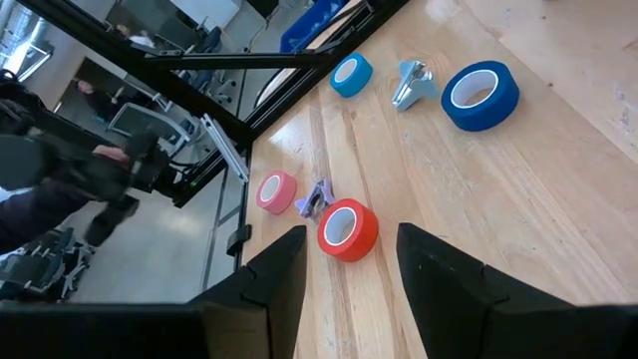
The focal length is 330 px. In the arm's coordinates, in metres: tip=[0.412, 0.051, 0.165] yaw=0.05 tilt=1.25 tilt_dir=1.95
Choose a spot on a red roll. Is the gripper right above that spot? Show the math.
Red roll: pixel (349, 225)
Going straight down, the gripper lands at: (528, 347)
Gap right in the image ≈ -0.113 m
Gap up in the image ≈ 0.136 m
Image right, in the arm's axes = (cos(yaw), sin(yaw)) = (cos(0.05), sin(0.05)) = (0.999, 0.050)
Image up, in the arm's axes = (-sin(yaw), cos(yaw)) = (-0.050, 0.999)
Move = gap right × image right + gap up × image up = -0.113 × (0.999, 0.050) + 0.136 × (-0.050, 0.999) = (-0.120, 0.130) m
New position = tip + move = (0.412, 0.051) + (-0.120, 0.130) = (0.292, 0.181) m
Length of the move = √((-0.120)² + 0.130²) = 0.177 m
Lined up (within 0.02 m)? 0.177 ≥ 0.02, so no
